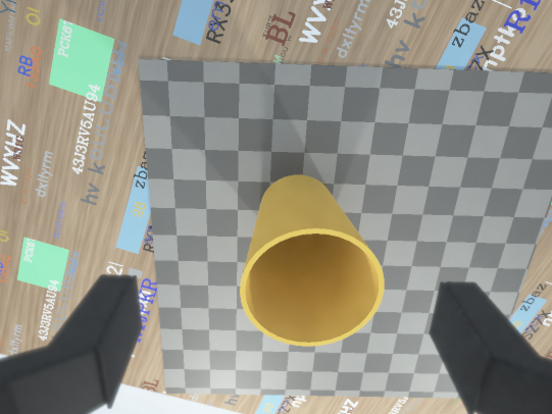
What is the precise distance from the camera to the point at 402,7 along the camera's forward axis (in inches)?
11.02

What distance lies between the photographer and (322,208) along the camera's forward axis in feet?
0.86

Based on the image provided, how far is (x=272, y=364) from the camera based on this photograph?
41.0 centimetres

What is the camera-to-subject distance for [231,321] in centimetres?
38.6

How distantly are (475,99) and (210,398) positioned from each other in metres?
0.35

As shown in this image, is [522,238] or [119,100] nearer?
[119,100]

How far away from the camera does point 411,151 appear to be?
322 mm

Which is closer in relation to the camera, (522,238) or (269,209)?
(269,209)

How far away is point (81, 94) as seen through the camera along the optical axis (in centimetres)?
29.5

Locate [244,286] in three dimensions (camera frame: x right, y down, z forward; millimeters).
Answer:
(-18, 44, 244)

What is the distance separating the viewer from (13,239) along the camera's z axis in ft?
1.12

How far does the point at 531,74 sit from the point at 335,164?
143 mm

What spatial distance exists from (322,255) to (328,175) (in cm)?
5.9

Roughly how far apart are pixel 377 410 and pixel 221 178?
0.29 m

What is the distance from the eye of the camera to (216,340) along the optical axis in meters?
0.40

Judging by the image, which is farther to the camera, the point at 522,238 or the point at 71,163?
the point at 522,238

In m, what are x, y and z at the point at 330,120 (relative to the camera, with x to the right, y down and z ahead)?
(0.038, -0.061, 0.310)

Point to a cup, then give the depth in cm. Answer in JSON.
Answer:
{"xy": [308, 268], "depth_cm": 31.7}
